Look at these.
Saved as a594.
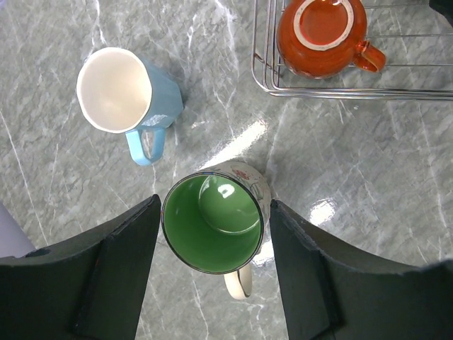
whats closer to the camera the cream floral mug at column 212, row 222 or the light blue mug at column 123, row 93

the light blue mug

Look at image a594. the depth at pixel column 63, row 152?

42.3 centimetres

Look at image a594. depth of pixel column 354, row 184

33.5 centimetres

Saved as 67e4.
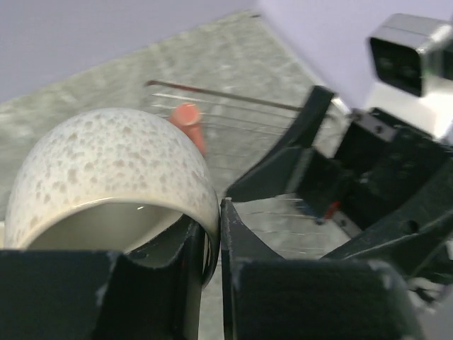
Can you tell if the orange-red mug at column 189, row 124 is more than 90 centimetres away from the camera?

no

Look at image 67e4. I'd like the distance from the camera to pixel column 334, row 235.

59.9 centimetres

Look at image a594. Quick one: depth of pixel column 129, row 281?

10.5 centimetres

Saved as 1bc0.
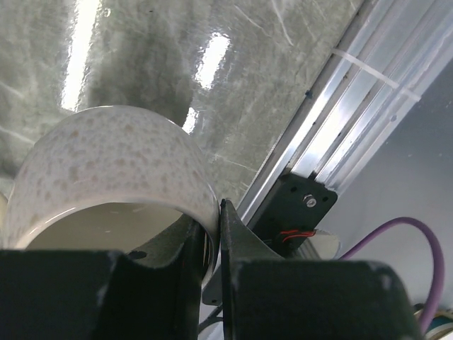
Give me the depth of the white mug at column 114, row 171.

9.4 centimetres

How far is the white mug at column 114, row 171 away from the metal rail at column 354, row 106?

20.8 centimetres

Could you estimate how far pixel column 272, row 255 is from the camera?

7.9 centimetres

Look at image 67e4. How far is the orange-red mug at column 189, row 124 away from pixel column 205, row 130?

14.3 centimetres

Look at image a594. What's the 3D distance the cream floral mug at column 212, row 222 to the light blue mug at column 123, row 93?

19.2 centimetres

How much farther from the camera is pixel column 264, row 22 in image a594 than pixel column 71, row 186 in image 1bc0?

24.6 centimetres

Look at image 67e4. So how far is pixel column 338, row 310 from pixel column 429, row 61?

18.5 centimetres

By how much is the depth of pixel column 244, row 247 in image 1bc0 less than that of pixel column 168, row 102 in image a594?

22.3 centimetres

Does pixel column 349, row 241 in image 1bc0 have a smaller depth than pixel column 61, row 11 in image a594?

yes

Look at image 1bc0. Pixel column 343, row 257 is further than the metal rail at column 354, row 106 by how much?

11.5 centimetres

